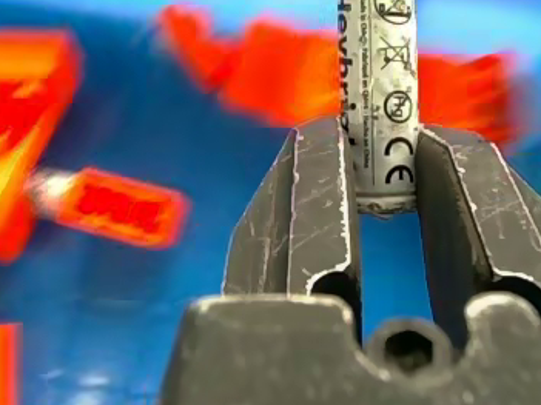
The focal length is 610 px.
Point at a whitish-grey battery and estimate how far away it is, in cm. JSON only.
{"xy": [375, 53], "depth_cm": 10.2}
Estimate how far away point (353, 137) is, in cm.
10.2
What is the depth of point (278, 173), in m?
0.084
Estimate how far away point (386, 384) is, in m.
0.049
